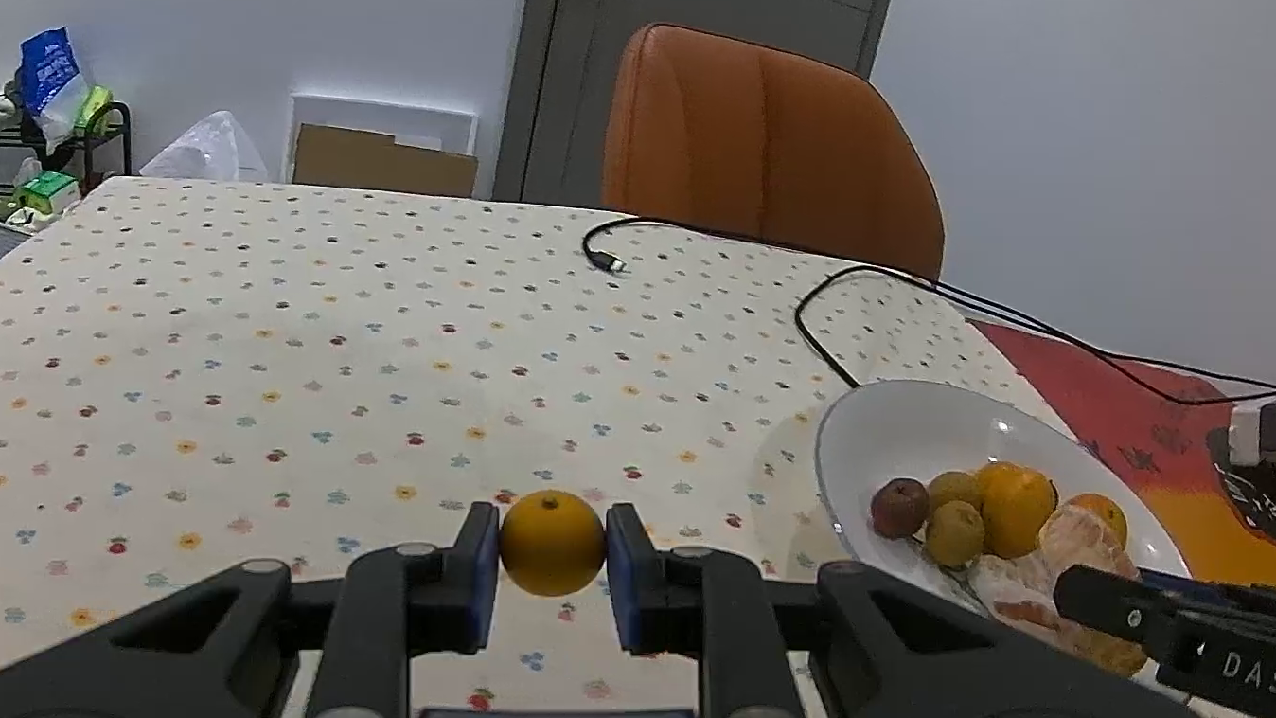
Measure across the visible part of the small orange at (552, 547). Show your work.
Real size: about 2.2 cm
Edge pixels: (552, 489), (552, 596)
Size in the image = 596 - 489 = 107 px
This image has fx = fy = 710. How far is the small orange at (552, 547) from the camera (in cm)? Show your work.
Distance = focal length * real size / size in the image = 710 * 2.2 / 107 = 14.6 cm
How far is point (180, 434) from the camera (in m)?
0.253
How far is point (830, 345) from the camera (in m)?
0.425
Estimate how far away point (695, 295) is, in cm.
45.4
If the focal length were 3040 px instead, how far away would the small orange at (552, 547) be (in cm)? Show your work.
Distance = focal length * real size / size in the image = 3040 * 2.2 / 107 = 62.5 cm
